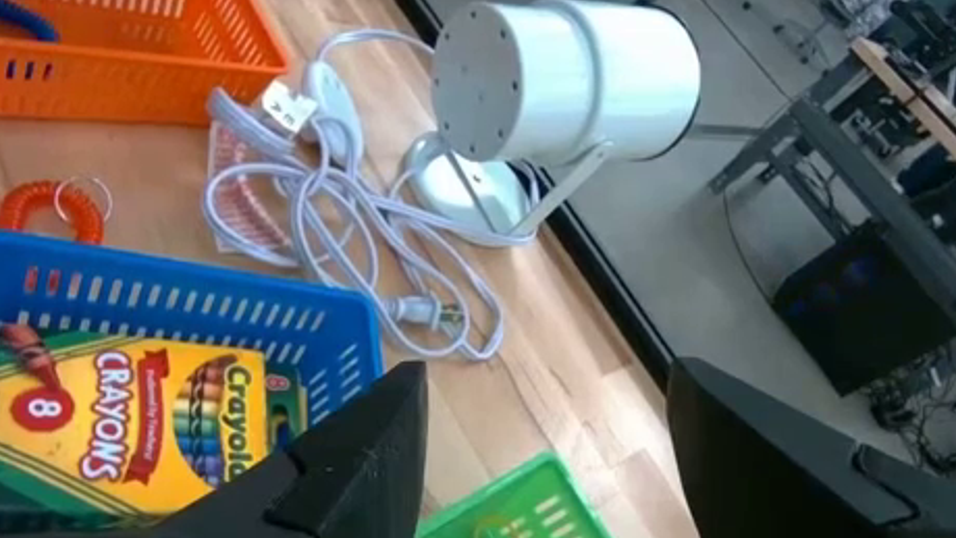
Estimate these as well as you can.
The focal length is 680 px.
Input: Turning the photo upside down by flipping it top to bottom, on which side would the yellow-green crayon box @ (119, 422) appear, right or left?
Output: left
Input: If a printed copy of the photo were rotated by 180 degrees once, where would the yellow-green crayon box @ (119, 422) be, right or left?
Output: right
